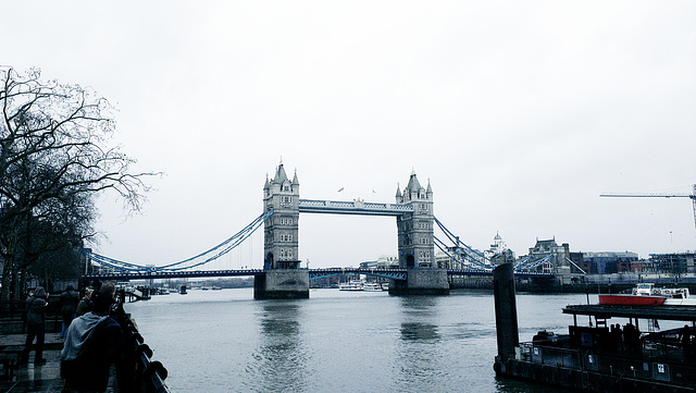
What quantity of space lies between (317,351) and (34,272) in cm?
2959

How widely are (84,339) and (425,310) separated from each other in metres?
44.0

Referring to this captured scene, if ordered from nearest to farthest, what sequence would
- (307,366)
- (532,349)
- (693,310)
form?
(693,310) → (532,349) → (307,366)

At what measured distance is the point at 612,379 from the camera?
1281 cm

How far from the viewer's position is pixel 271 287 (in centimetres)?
7112

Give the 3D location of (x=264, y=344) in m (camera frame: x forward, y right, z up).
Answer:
(24.83, -3.92, -6.96)

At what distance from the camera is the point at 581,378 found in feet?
44.9

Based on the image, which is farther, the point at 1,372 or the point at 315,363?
the point at 315,363

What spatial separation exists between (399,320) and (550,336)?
1961cm

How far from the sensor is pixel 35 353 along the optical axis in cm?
1106

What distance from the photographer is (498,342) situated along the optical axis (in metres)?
17.0

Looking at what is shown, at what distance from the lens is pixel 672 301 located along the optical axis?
2345 cm

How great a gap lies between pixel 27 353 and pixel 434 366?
42.0 ft

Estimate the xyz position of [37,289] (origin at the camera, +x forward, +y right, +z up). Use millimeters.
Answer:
(9844, -5795, -1725)

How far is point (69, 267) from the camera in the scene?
5022 cm

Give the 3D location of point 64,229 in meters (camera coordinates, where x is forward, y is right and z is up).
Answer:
(28.75, -15.44, -1.78)

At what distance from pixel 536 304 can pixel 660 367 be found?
45026mm

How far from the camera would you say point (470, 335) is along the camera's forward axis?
87.4 ft

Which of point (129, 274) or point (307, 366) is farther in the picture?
point (129, 274)

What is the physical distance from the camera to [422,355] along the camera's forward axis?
20828mm

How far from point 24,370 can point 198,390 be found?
6704mm

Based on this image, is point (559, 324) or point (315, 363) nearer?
point (315, 363)

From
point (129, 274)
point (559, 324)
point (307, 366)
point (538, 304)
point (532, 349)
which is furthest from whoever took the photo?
point (129, 274)
